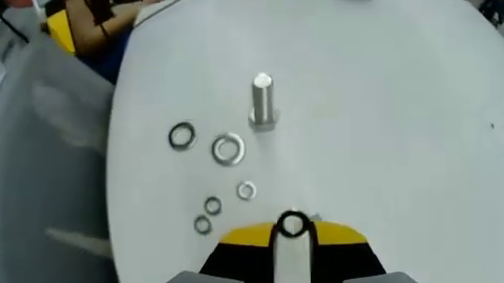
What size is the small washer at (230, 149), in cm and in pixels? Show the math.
True size ≈ 3.5 cm
Edges: (212, 149), (245, 149)
Apparent size = 245 - 212 = 33 px
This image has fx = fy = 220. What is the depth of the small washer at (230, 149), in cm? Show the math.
Depth = focal length × true size / apparent size = 220 × 3.5 / 33 = 23.3 cm
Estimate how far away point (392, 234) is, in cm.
18.8
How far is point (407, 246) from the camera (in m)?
0.181
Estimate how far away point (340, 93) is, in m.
0.273
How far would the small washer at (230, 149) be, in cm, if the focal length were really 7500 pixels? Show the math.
Depth = focal length × true size / apparent size = 7500 × 3.5 / 33 = 795.5 cm
